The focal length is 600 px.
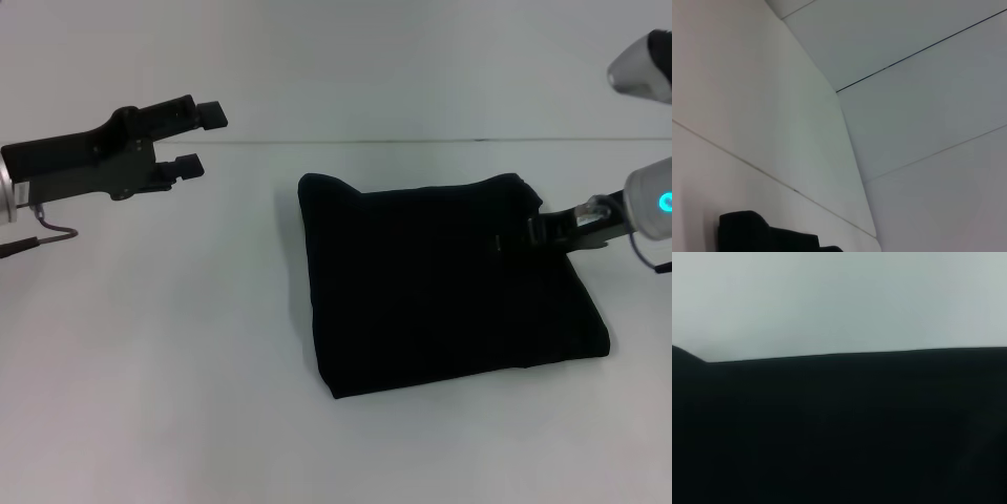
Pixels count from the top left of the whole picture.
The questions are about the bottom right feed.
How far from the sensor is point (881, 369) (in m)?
0.297

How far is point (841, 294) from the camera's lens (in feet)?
1.077

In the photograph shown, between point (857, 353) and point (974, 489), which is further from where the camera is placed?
point (857, 353)

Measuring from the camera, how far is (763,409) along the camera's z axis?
308mm

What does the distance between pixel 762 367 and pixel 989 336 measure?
120 millimetres

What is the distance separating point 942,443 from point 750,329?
0.135 metres

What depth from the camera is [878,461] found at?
0.276 metres

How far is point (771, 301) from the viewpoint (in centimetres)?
34.6

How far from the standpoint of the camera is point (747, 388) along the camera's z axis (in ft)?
1.041

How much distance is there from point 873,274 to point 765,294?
6.7 cm

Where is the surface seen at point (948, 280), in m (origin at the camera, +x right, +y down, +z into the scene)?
(0.055, -0.049, 0.306)

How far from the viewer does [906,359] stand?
11.61 inches

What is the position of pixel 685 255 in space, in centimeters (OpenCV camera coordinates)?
(-10.1, -8.0, 39.3)

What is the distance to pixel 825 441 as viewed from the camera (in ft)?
0.952

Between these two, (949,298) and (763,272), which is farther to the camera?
(763,272)

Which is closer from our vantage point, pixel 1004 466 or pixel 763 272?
pixel 1004 466

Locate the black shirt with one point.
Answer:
(832,486)
